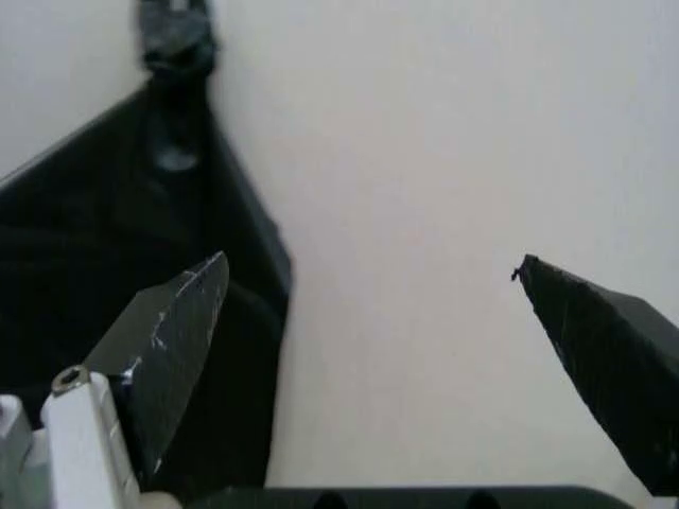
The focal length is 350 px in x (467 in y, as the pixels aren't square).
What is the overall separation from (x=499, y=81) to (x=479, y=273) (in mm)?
151

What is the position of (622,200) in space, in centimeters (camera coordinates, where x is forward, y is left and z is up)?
(37.0, -31.0, 4.7)

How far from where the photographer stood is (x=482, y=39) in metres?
0.342

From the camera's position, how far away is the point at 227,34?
1.102 feet

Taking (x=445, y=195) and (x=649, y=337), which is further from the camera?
(x=445, y=195)

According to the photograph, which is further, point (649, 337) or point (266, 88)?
point (266, 88)

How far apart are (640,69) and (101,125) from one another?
1.725 ft

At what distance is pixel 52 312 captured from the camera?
0.318 m

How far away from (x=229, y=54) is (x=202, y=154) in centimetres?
8.2

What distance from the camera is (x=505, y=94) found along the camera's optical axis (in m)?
0.351

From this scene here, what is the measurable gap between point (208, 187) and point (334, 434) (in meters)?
0.254

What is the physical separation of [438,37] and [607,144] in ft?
0.657

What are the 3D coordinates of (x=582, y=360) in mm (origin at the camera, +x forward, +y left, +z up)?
(102, -73, -23)

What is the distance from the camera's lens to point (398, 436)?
1.357 feet

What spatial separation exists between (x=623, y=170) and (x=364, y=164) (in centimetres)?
27.8

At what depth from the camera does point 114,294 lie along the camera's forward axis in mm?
330

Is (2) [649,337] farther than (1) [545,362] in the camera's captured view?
No

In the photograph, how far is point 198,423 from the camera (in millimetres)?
352

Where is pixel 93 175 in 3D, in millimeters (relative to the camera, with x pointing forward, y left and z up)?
(309, 220, 56)

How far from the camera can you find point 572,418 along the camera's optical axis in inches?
16.39

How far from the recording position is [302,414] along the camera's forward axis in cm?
40.6
